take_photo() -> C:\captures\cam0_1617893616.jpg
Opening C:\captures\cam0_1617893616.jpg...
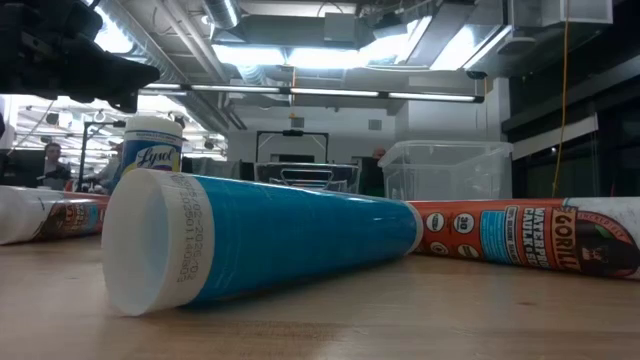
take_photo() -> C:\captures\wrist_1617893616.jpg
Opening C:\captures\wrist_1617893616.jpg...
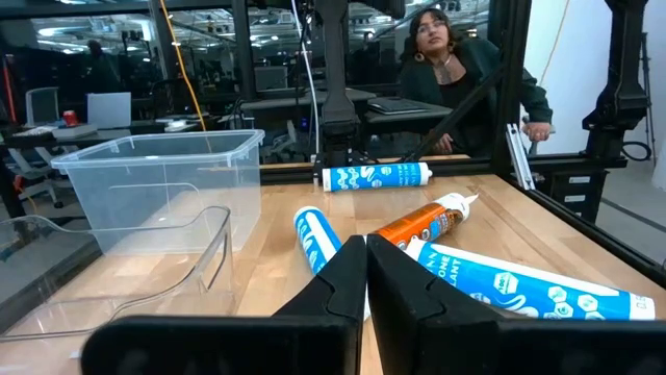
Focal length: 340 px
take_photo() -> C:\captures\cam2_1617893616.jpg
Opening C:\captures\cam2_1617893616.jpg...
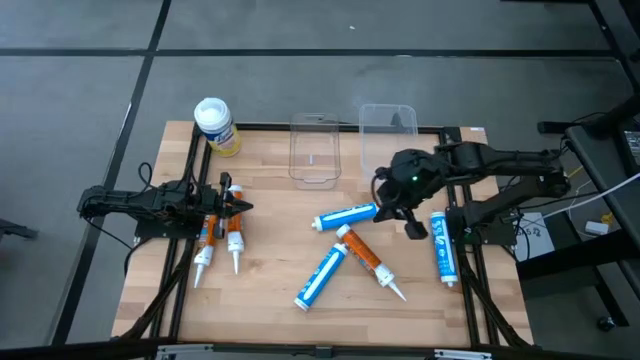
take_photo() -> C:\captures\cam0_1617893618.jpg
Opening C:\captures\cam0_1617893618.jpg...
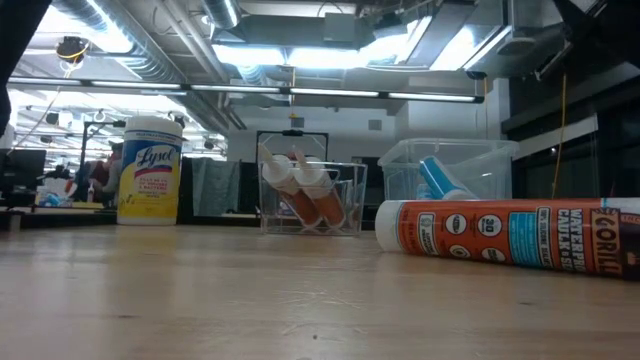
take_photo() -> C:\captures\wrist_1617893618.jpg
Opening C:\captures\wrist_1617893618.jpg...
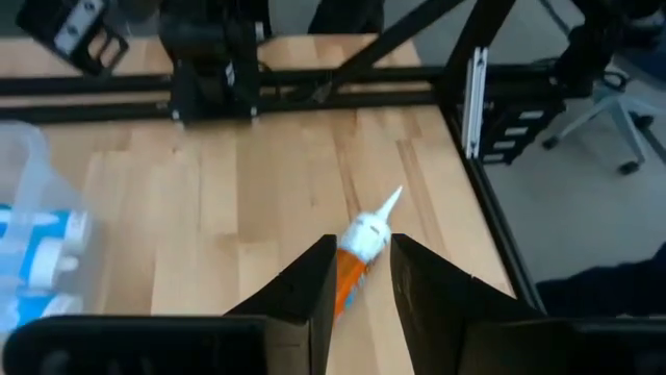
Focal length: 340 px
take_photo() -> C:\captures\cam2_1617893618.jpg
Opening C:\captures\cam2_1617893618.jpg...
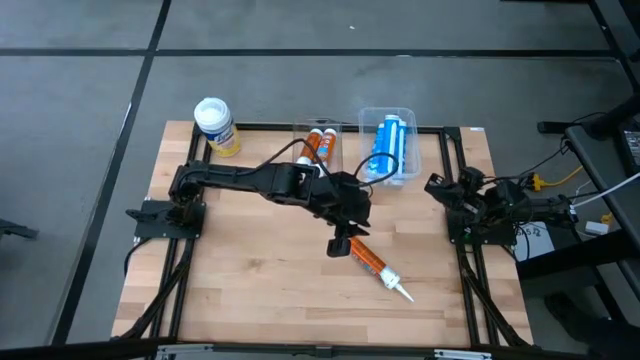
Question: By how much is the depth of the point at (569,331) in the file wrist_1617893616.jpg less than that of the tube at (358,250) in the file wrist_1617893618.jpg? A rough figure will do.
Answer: 14 inches

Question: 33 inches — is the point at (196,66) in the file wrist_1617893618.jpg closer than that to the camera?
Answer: yes

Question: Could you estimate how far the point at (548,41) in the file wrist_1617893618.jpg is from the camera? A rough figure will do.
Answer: roughly 88 inches

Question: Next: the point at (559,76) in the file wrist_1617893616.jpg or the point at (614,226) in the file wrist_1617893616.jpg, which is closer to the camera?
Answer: the point at (614,226) in the file wrist_1617893616.jpg

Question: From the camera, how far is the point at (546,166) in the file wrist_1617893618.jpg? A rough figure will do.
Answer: roughly 68 inches

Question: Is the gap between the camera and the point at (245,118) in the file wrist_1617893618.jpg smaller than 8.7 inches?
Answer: no

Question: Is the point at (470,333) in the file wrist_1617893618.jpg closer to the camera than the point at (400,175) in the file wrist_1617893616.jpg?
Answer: yes

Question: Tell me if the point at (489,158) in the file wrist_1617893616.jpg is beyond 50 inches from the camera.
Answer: no

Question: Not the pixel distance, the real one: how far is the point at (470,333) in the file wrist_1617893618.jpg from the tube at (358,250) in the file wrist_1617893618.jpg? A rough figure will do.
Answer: roughly 13 inches

